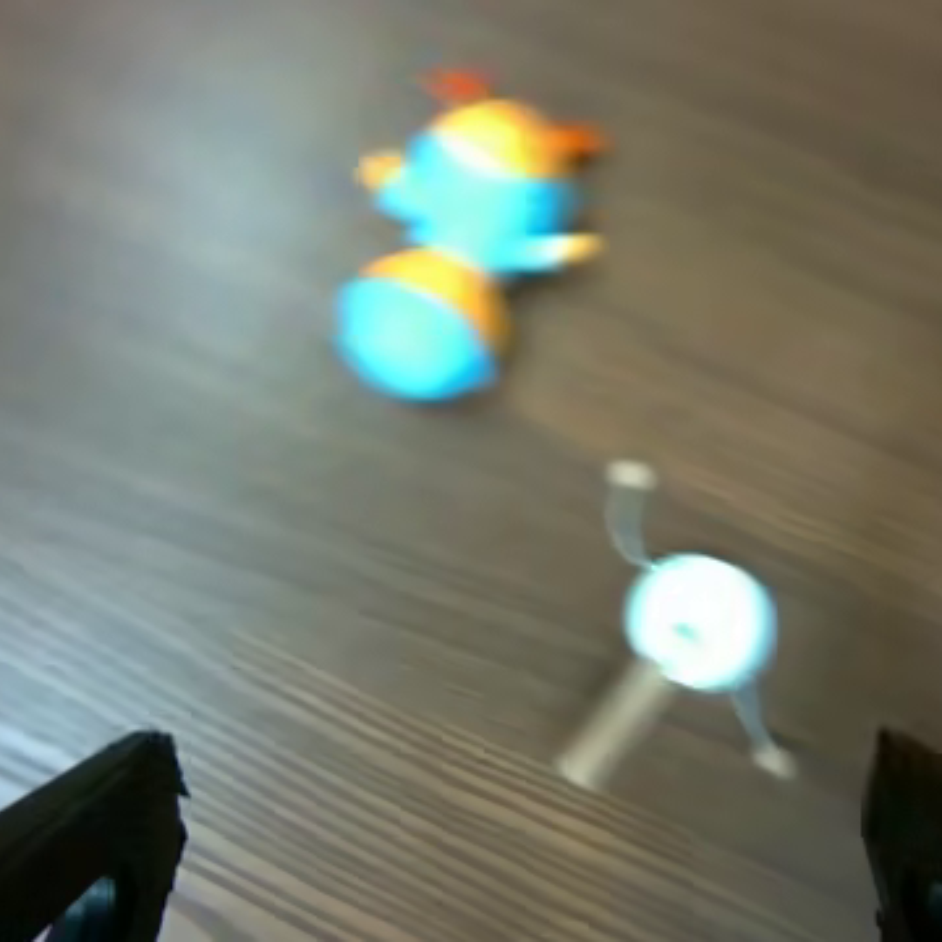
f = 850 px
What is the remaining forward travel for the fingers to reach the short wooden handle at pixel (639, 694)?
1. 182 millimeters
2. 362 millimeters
1.
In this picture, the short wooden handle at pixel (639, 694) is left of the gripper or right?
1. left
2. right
2.
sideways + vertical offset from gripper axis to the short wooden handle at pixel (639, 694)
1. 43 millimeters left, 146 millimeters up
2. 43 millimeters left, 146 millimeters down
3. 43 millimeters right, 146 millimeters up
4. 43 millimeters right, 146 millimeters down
4.
